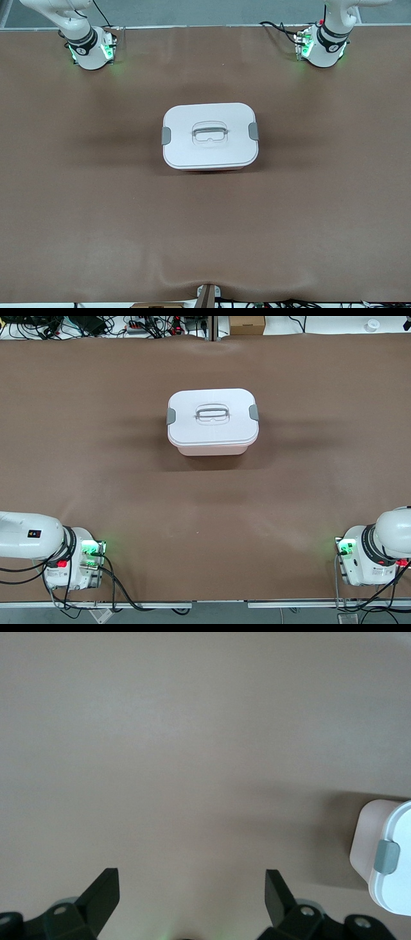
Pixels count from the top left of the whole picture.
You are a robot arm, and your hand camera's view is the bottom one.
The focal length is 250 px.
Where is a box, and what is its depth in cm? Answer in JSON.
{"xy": [385, 856], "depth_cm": 47.8}
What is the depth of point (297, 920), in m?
0.098
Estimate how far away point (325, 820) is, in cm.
63.6
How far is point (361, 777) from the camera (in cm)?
61.5
